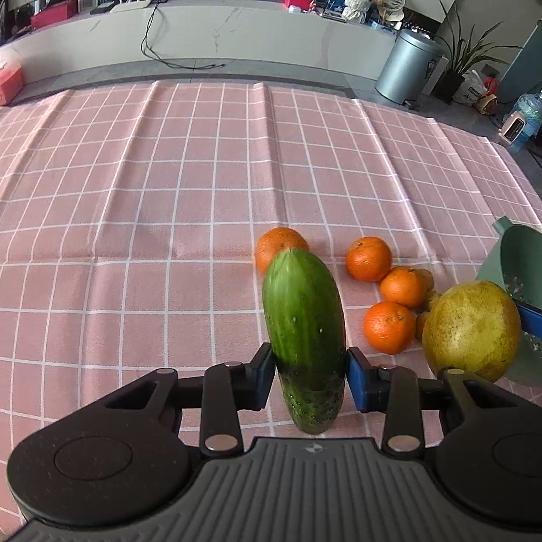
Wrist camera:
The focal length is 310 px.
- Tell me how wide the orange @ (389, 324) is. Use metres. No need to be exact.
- 0.04 m
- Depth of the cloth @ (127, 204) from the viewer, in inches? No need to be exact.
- 11 in
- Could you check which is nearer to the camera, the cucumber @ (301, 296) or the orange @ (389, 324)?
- the cucumber
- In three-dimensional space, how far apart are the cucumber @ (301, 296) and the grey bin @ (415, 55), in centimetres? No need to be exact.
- 160 cm
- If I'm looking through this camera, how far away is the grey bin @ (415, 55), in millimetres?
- 1173 mm
